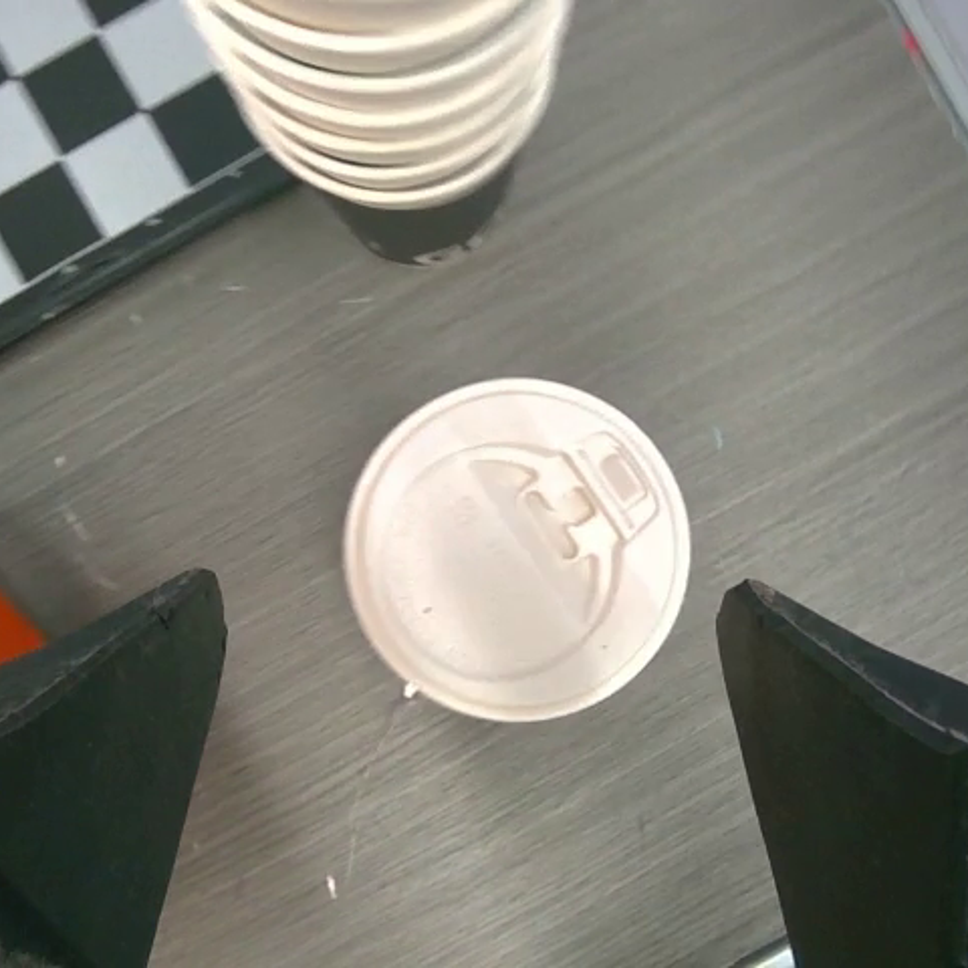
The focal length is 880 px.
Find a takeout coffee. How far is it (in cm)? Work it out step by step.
Position in the image: (515, 547)
Opposite edges: (343, 551), (690, 551)
Apparent size = 690 - 343 = 347 px
Physical size ≈ 8.8 cm
Depth = focal length · physical size / apparent size = 880 · 8.8 / 347 = 22.3 cm
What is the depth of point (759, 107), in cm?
34.4
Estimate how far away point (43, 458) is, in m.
0.337
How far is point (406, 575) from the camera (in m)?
0.218
